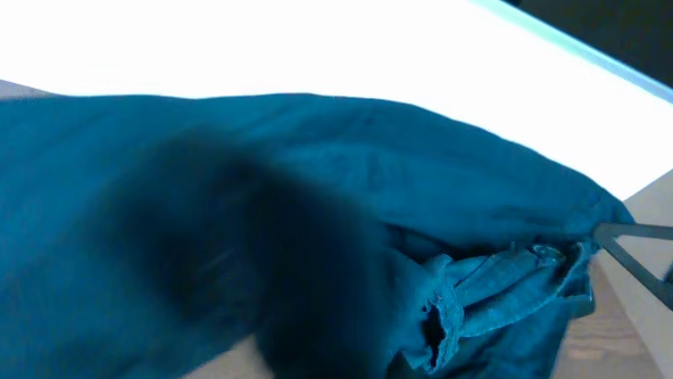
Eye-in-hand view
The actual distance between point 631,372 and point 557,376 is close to 8.8 inches.
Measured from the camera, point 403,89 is 24.2 inches away.
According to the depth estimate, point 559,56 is 22.9 inches from the camera.
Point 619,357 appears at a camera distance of 29.0 inches.
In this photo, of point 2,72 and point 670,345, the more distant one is point 670,345.
